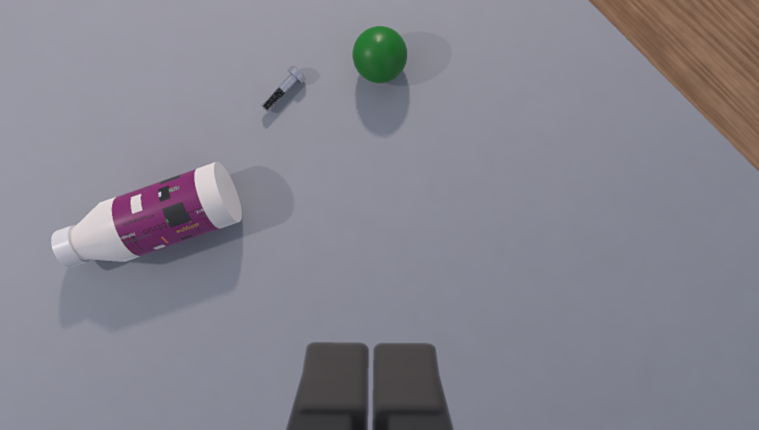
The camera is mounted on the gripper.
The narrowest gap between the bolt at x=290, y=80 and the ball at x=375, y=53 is 4.2 cm.
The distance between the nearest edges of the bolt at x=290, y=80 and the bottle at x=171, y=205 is 5.6 cm.
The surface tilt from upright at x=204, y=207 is 63 degrees.
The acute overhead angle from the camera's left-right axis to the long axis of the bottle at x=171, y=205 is 19 degrees.
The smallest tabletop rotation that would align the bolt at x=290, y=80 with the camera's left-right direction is 47 degrees.
